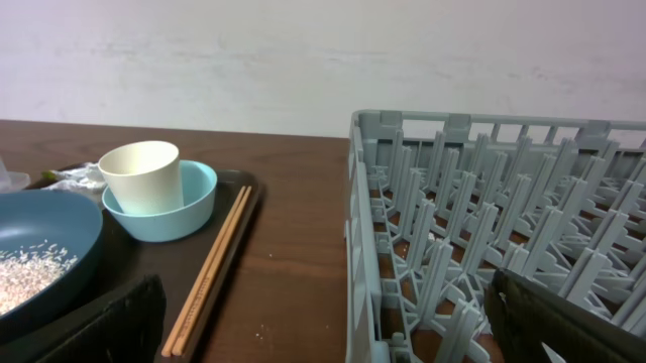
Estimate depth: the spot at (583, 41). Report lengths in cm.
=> Roughly 50.9 cm.
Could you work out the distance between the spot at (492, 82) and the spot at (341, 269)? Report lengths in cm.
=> Around 43.0 cm.
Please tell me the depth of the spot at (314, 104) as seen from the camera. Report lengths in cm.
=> I'd estimate 59.8 cm.
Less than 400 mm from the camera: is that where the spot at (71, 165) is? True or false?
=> False.
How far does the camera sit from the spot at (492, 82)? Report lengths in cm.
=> I'd say 55.0 cm.
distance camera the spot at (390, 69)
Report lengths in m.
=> Estimated at 0.556 m.
